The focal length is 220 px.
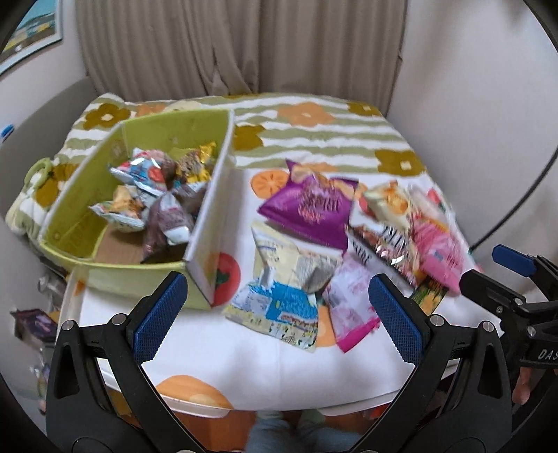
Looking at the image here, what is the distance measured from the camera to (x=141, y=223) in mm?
248

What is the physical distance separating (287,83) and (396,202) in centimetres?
123.1

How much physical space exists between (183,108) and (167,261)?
103.0 centimetres

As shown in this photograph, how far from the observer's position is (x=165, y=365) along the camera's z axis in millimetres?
191

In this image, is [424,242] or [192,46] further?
[192,46]

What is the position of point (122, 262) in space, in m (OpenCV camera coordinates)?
(-0.247, 0.077, 0.268)

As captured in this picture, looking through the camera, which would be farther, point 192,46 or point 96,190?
point 192,46

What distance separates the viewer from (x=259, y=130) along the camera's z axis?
2.903 feet

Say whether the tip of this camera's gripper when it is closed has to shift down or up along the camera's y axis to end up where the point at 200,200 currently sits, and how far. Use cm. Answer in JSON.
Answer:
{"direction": "up", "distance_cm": 5.5}

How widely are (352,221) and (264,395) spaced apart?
0.30m

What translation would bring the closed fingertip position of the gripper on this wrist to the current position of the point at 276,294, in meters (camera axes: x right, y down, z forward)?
(-0.002, 0.047, 0.079)

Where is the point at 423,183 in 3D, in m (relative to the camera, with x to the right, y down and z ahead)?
(0.340, -0.073, 0.421)

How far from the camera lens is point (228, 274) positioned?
0.937ft

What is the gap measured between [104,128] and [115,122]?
8.5cm

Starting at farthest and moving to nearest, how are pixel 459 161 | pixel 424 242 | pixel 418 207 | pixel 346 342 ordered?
pixel 459 161
pixel 418 207
pixel 424 242
pixel 346 342

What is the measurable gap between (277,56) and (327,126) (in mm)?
610

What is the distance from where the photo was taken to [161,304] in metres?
0.08

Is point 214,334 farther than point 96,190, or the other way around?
point 96,190

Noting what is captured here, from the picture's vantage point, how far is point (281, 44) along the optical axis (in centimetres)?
99.2

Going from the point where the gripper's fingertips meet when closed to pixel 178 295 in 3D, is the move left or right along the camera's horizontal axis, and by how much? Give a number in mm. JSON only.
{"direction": "left", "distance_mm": 50}

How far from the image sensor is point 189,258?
0.537 ft

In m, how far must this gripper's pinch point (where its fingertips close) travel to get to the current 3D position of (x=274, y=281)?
0.09

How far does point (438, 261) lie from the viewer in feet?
0.76

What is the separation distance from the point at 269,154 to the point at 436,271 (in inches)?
26.34

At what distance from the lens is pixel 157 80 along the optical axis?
1113mm

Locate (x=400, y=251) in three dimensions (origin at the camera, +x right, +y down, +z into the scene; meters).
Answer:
(0.148, 0.046, 0.229)

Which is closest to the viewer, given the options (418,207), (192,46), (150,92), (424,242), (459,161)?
(424,242)
